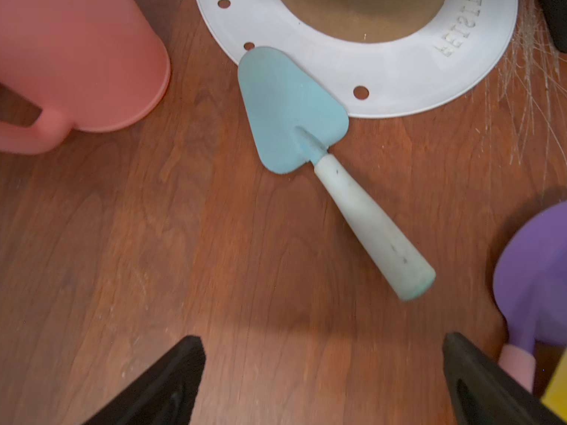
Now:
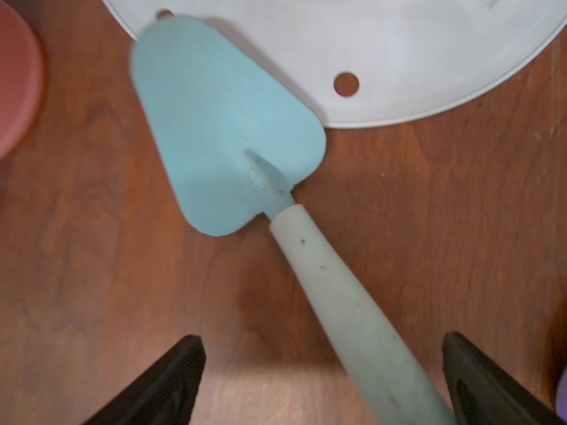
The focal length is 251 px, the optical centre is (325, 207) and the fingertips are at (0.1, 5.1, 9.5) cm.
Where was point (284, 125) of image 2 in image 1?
[324, 112]
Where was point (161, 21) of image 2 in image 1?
[248, 48]
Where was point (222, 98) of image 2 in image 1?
[286, 93]
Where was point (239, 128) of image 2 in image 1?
[295, 113]
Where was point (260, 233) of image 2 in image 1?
[304, 176]
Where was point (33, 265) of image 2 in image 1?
[152, 187]
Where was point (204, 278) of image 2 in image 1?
[267, 203]
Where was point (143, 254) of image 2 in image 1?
[227, 185]
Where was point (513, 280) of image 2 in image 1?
[465, 214]
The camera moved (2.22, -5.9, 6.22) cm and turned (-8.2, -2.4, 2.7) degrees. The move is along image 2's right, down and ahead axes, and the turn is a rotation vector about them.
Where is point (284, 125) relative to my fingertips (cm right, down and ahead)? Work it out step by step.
Match in image 1: (324, 112)
Lens distortion: small, but non-square pixels can throw off triangulation
Depth ≈ 11.9 cm
Right of the camera ≈ -1.9 cm
Down from the camera ≈ -3.6 cm
Offset = (right, down, depth) - fingertips = (-1.9, -3.6, 11.9) - (0.1, 5.1, 9.5) = (-2.0, -8.7, 2.4) cm
If I closed now, would that point be between the fingertips? no
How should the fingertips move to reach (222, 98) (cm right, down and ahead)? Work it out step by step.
Match in image 1: (286, 93)
Lens distortion: small
Corrected for the turn = (286, 93) rotated by (8.2, 2.4, -2.7) degrees = (287, 49)
Shift in x = 287 - 222 = 65 px
Pixels from centre = 287 - 325 = -38 px
Depth = (focal length × move right - pixels from centre × move ahead) / shift = (251 × 2.22 - (-38) × 6.22) / 65 = (557.22 - (-236.36)) / 65 = 793.58 / 65 = 12.2 cm
Right of the camera ≈ -5.0 cm
Down from the camera ≈ -4.9 cm
Offset = (right, down, depth) - fingertips = (-5.0, -4.9, 12.2) - (0.1, 5.1, 9.5) = (-5.1, -10.0, 2.7) cm
If I closed now, would that point be between the fingertips? no
